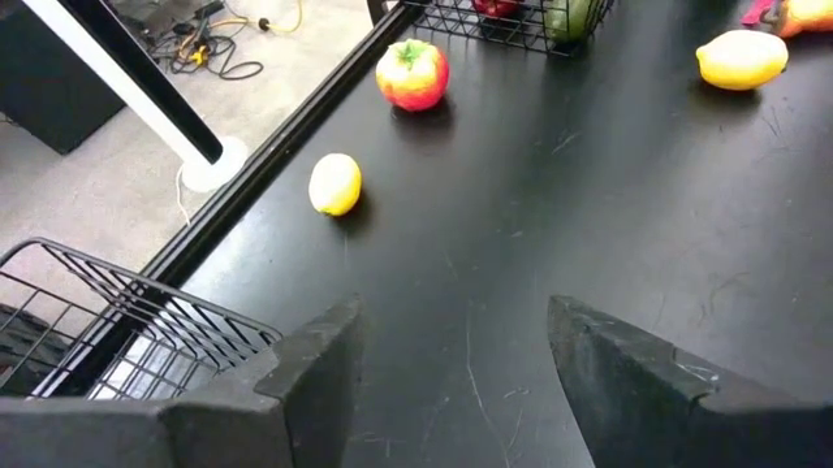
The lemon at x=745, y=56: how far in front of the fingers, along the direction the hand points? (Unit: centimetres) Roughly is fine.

33 centimetres.

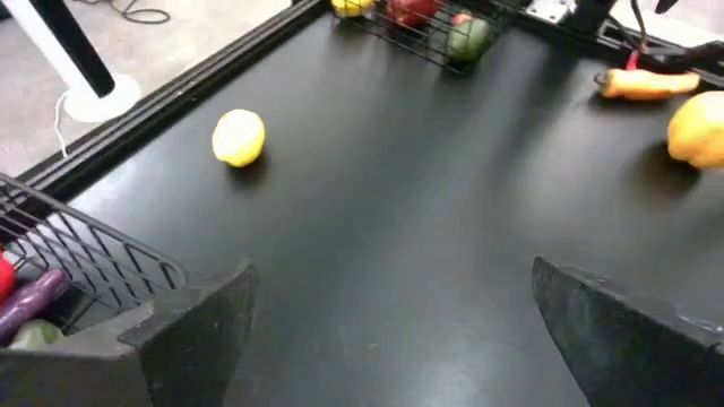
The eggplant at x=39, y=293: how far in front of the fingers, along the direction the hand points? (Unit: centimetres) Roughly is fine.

16 centimetres.

